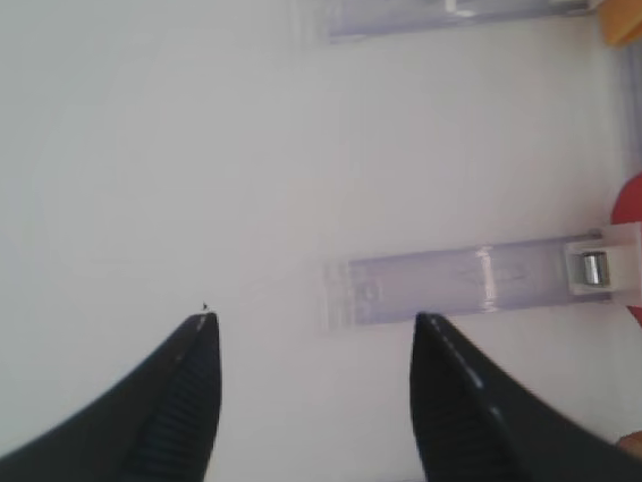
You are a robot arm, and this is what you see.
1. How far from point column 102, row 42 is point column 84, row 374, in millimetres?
175 mm
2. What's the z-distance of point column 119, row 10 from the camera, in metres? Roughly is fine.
0.29 m
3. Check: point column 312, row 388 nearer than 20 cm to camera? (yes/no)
no
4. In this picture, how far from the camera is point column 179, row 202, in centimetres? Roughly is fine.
29 cm
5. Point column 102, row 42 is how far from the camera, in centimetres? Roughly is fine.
29 cm
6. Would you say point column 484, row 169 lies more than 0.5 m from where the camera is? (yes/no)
no
